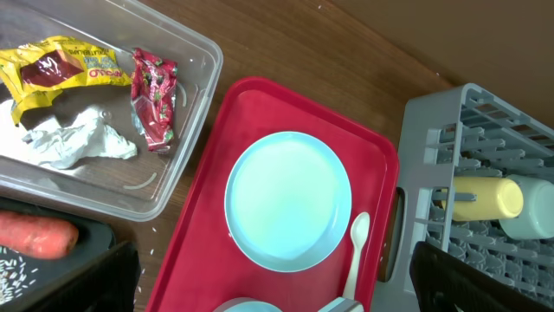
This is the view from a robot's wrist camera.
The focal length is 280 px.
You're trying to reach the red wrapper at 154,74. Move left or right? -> Left
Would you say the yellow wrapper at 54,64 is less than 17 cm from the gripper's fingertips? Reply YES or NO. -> NO
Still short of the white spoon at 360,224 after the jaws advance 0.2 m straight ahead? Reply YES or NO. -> YES
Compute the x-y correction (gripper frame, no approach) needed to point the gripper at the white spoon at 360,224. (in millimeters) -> 126 mm right, 207 mm down
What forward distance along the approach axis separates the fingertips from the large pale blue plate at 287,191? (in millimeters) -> 261 mm
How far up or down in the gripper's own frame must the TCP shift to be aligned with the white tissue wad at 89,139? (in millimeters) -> 43 mm down
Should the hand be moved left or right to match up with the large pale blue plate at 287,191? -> Right
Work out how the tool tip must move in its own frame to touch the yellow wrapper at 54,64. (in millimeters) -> 214 mm left, 34 mm up, 208 mm forward
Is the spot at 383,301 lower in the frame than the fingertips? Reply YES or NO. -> YES
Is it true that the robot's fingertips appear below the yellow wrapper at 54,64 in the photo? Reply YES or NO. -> YES
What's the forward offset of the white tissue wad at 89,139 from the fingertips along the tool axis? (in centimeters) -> 20.7 cm
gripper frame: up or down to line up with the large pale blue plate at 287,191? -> Down
